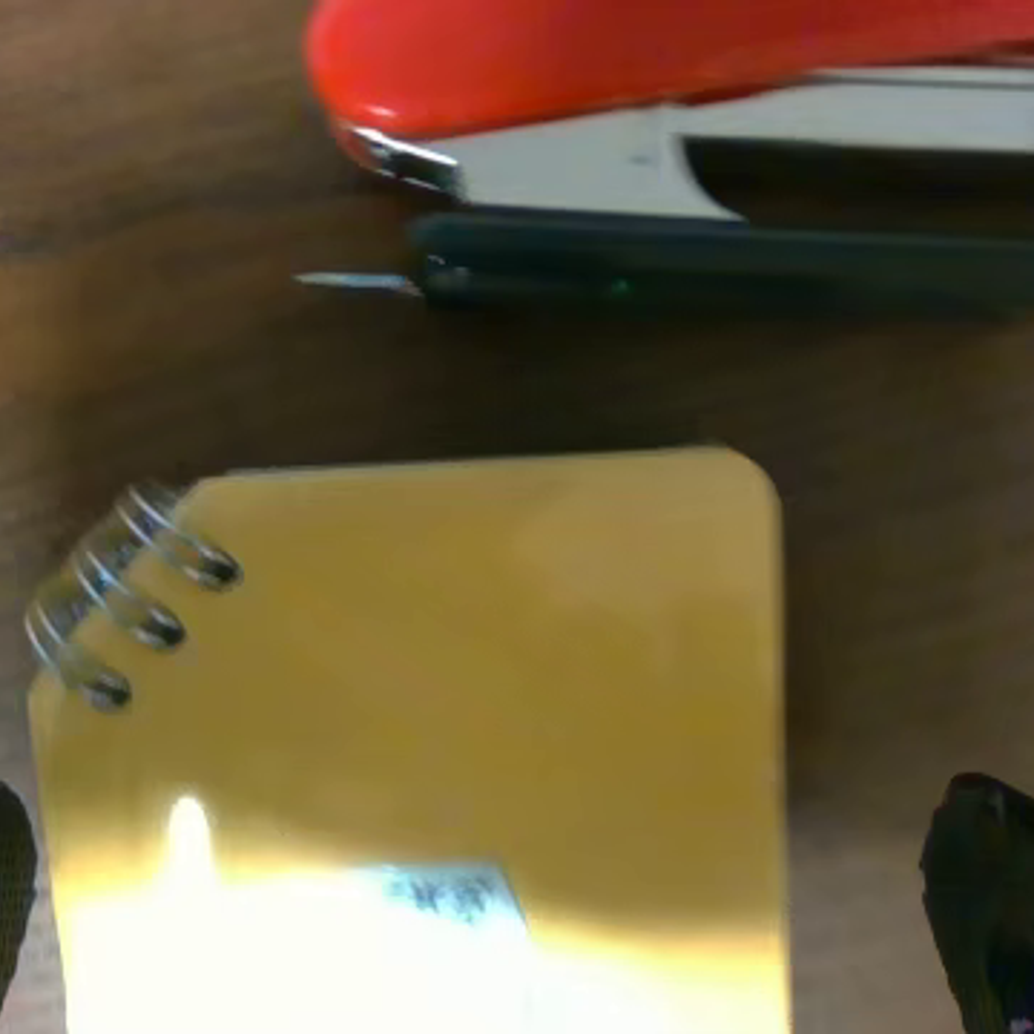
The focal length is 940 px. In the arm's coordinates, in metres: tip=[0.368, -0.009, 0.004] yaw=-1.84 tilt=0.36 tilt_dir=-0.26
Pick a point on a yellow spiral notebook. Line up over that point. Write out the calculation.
Yellow spiral notebook: pixel (406, 699)
Going straight down, the gripper lands at: (463, 841)
Error right in the image ~ -0.005 m
Error up in the image ~ 0.015 m
Image right, in the arm's axes = (cos(yaw), sin(yaw)) = (cos(-1.84), sin(-1.84)) = (-0.266, -0.964)
Image up, in the arm's axes = (-sin(yaw), cos(yaw)) = (0.964, -0.266)
Move = error right * image right + error up * image up = -0.005 * (-0.266, -0.964) + 0.015 * (0.964, -0.266) = (0.016, 0.001) m
Goal = tip + move = (0.368, -0.009) + (0.016, 0.001) = (0.384, -0.008) m
Length of the move = sqrt(0.016**2 + 0.001**2) = 0.016 m
Already lined up (within 0.02 m)? 0.016 < 0.02, so yes
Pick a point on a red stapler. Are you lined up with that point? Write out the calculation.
Red stapler: pixel (527, 104)
Going straight down, the gripper lands at: (463, 841)
Error right in the image ~ 0.006 m
Error up in the image ~ 0.072 m
Image right, in the arm's axes = (cos(yaw), sin(yaw)) = (cos(-1.84), sin(-1.84)) = (-0.266, -0.964)
Image up, in the arm's axes = (-sin(yaw), cos(yaw)) = (0.964, -0.266)
Move = error right * image right + error up * image up = 0.006 * (-0.266, -0.964) + 0.072 * (0.964, -0.266) = (0.068, -0.025) m
Goal = tip + move = (0.368, -0.009) + (0.068, -0.025) = (0.436, -0.034) m
Length of the move = sqrt(0.068**2 + (-0.025)**2) = 0.072 m
Lined up (within 0.02 m)? 0.072 >= 0.02, so no
